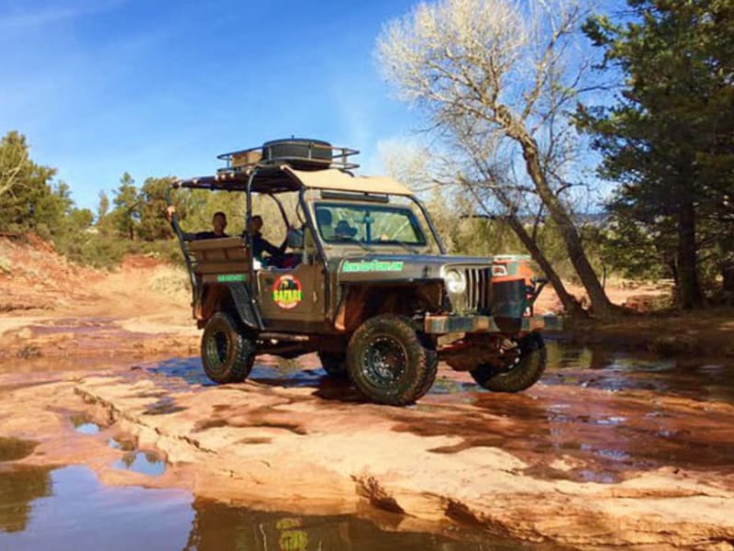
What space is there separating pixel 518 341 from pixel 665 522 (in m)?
4.04

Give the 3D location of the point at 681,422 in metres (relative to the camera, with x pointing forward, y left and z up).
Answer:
(6.22, -2.56, -1.20)

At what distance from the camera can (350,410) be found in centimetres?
657

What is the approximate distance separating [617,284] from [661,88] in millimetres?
22913

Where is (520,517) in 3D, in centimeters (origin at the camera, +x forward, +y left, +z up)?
(389, -79, -125)

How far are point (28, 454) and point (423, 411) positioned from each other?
3261 mm

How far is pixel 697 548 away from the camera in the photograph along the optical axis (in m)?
3.56

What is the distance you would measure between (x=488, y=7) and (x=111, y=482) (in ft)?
54.9

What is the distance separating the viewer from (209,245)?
346 inches

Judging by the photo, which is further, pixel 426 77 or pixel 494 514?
pixel 426 77

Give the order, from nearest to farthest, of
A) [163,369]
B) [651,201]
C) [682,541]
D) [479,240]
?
[682,541] → [163,369] → [651,201] → [479,240]

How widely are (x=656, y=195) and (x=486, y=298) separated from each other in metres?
11.5

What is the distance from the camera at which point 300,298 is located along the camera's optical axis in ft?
25.4

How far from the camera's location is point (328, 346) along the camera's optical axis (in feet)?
26.0

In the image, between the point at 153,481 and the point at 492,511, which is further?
the point at 153,481

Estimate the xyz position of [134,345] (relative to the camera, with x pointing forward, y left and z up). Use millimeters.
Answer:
(14575, 4625, -1396)

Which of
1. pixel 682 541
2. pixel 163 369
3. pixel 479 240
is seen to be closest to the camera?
pixel 682 541

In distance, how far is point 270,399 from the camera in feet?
23.9

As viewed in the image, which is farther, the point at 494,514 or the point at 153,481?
the point at 153,481

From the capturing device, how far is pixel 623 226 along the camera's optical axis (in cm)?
1889

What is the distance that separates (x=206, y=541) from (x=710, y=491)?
2.66 meters

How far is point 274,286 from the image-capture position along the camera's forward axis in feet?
26.5

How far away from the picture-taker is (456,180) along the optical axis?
1914 cm
